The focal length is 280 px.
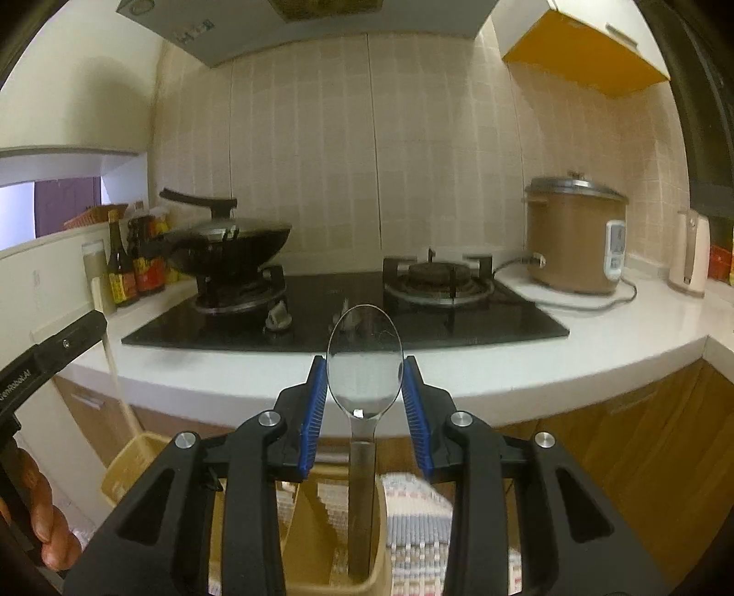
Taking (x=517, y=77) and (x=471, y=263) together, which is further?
(x=517, y=77)

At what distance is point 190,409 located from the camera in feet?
0.89

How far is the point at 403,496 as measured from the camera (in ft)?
0.80

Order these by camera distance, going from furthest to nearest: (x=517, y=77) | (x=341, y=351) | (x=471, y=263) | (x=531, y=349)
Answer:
(x=517, y=77) → (x=471, y=263) → (x=531, y=349) → (x=341, y=351)

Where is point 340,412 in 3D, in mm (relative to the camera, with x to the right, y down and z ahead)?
(-24, 109, 254)

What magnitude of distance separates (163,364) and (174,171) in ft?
2.57

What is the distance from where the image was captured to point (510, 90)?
617 millimetres

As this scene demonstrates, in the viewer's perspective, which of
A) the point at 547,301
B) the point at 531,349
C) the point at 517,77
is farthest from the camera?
the point at 517,77

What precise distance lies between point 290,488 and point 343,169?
2.506 ft

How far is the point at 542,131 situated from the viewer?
65.1 cm

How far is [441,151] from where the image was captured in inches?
27.76

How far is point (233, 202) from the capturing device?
0.53 metres

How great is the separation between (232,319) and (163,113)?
90.6cm

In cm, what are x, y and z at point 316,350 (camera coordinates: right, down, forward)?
(-6.0, 6.4, 33.7)

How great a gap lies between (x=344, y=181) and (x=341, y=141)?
0.395 ft

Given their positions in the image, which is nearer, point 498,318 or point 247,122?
point 498,318

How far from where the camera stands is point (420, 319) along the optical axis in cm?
41.0

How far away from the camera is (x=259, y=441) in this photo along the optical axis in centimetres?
6.6

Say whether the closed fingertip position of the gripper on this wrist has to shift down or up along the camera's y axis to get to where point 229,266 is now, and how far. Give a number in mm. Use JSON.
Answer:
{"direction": "up", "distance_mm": 94}

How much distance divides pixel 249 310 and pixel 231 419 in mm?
257

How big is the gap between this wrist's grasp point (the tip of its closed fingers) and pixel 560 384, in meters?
0.24

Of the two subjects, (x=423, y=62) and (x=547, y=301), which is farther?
(x=423, y=62)

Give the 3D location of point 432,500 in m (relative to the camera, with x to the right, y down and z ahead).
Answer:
(0.072, 0.216, 0.238)

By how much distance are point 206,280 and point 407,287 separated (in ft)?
1.46

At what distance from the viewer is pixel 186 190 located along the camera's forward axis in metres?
0.76

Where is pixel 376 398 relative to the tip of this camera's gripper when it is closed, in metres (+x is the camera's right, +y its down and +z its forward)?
(0.003, 0.006, -0.015)

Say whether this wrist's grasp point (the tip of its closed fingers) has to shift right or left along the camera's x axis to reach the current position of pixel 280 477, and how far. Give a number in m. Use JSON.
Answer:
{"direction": "left", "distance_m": 0.024}
